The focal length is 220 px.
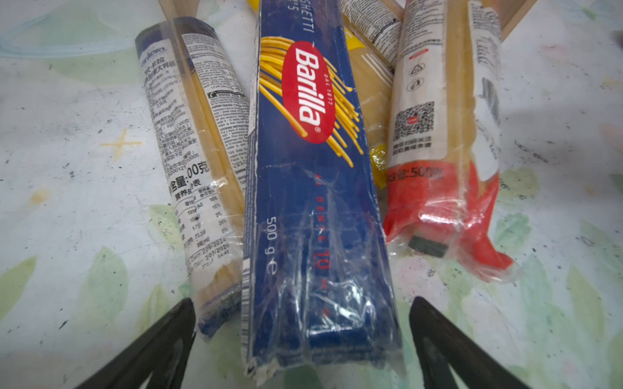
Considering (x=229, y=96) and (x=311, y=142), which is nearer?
(x=311, y=142)

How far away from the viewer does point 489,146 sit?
12.1 cm

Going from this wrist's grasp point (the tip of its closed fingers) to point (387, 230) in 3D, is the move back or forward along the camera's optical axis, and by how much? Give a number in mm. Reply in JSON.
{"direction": "forward", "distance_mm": 24}

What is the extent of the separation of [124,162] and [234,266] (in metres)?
0.14

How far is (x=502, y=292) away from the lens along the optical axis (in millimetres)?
154

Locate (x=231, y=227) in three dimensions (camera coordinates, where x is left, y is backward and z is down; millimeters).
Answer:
(43, -131, 22)

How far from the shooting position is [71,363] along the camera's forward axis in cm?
12.6

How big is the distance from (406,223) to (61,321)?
0.691 feet

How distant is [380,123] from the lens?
0.17m

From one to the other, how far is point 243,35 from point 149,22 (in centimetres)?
11.4

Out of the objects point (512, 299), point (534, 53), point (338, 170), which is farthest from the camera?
point (534, 53)

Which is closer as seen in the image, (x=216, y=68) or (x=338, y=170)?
(x=338, y=170)

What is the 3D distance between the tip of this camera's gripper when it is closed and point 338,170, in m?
0.06

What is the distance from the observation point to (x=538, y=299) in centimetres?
15.4

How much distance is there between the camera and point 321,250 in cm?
9.3

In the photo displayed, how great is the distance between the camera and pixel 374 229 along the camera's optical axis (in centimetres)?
10.3

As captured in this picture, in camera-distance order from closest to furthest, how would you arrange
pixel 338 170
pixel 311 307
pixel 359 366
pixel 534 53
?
pixel 311 307 < pixel 338 170 < pixel 359 366 < pixel 534 53

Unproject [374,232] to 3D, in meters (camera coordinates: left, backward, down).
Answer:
(-0.033, -0.102, 0.020)

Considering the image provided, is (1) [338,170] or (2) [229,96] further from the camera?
(2) [229,96]

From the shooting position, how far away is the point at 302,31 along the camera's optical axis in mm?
157

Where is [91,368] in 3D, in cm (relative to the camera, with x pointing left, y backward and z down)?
(12.2, -12.6, 9.8)

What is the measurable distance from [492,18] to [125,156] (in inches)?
12.67

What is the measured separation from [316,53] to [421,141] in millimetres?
87

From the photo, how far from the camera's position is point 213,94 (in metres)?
0.17

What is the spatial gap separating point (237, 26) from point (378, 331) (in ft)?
1.04

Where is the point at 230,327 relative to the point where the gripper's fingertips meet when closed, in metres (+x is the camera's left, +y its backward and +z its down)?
(0.045, -0.043, 0.032)

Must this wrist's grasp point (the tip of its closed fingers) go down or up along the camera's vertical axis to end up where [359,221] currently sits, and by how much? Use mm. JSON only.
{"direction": "up", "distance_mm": 36}
